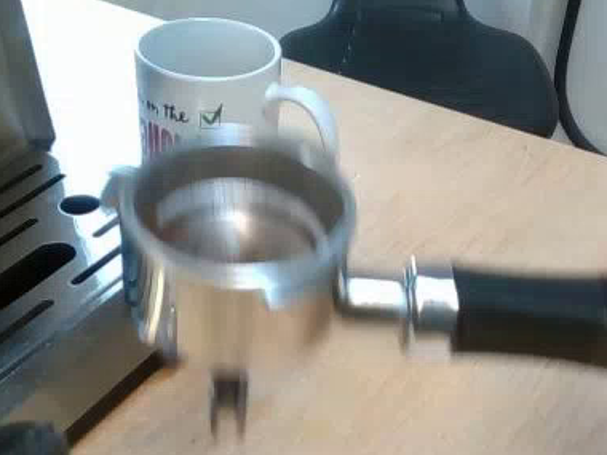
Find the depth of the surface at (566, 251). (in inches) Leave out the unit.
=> 22.2
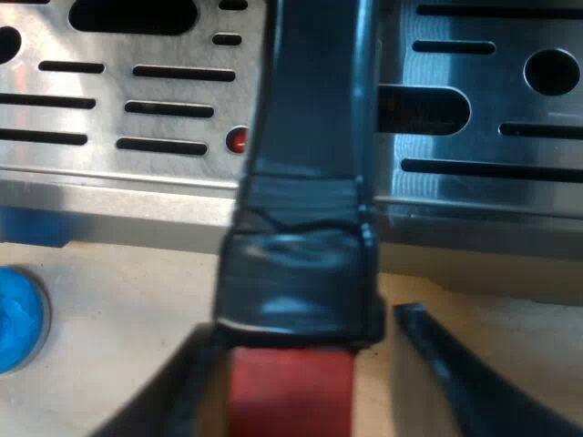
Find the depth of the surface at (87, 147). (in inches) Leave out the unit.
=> 8.6
